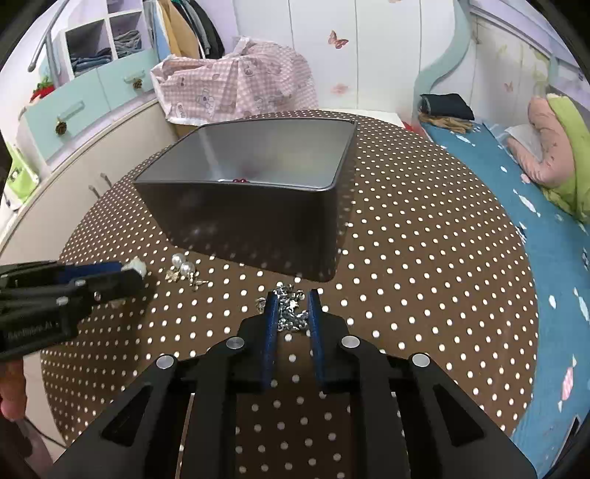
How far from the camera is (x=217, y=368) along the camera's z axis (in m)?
0.06

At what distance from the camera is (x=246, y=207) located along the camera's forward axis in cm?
11.1

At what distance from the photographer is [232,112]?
76.0 centimetres

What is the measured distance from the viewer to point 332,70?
44.43 inches

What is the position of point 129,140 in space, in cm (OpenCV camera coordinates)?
(-66.9, -43.3, 69.6)

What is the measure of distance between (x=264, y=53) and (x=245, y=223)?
3.408 ft

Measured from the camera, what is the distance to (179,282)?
0.15 m

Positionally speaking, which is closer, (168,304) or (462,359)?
(462,359)

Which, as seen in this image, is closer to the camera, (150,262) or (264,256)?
(264,256)

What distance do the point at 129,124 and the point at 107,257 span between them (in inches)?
33.54

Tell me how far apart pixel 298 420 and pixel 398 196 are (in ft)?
0.61

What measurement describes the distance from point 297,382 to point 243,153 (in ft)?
0.62

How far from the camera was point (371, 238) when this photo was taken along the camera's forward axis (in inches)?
6.22

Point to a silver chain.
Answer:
(289,307)

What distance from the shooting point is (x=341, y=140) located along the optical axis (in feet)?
0.52

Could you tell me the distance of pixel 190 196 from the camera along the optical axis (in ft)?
0.39

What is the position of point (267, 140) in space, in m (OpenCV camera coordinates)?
(-0.020, -0.089, 0.180)

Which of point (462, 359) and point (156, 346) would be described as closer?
point (462, 359)
